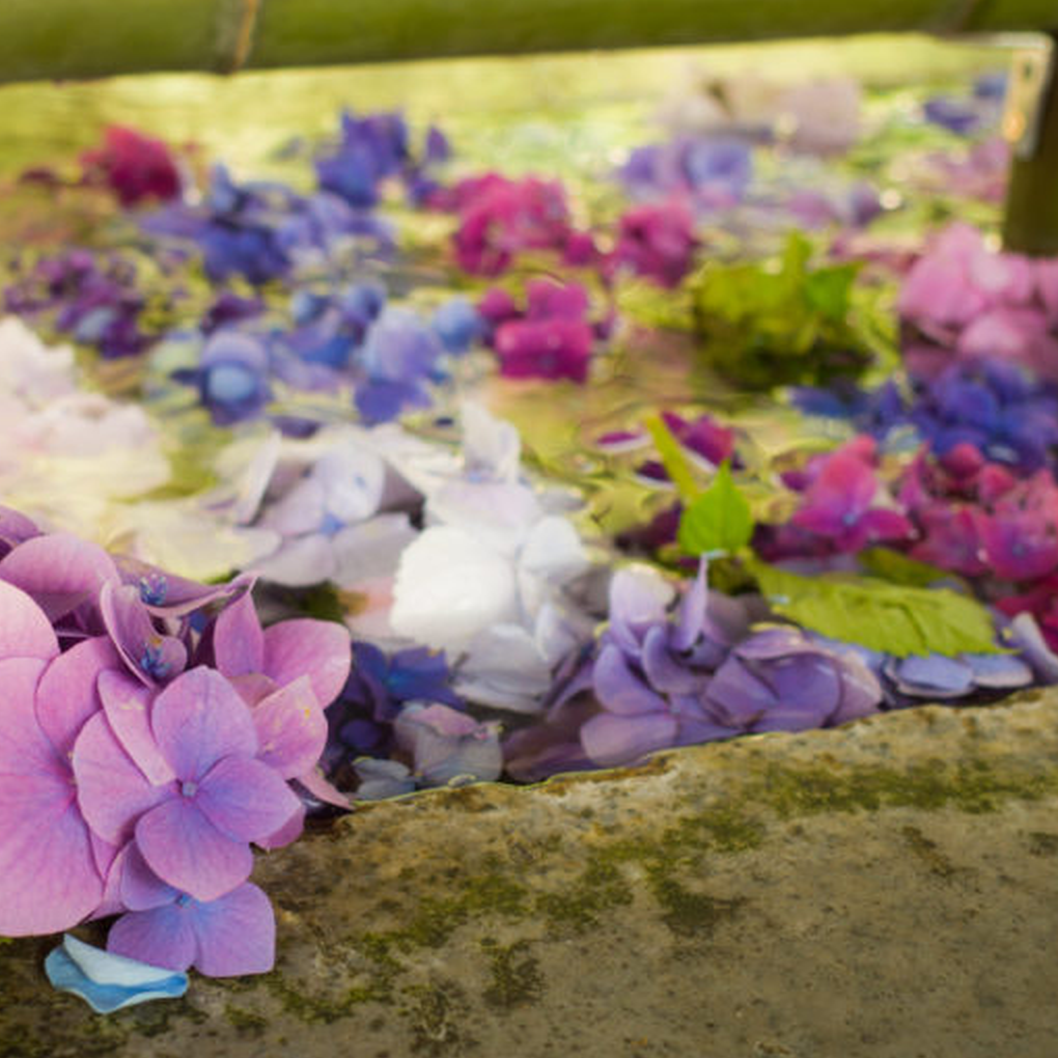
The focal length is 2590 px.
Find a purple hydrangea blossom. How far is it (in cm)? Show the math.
Position in the image: (687, 681)
Edge pixels: (505, 745), (857, 656)
Span in pixels = sqrt((857 - 505)**2 + (745 - 656)**2) = 363 px
Actual span ~ 7.6 cm
Distance from the camera = focal length * actual span / span in pixels = 2590 * 7.6 / 363 = 54.2 cm
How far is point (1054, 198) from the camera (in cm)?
80.1
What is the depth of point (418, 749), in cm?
53.1
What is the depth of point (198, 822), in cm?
44.3
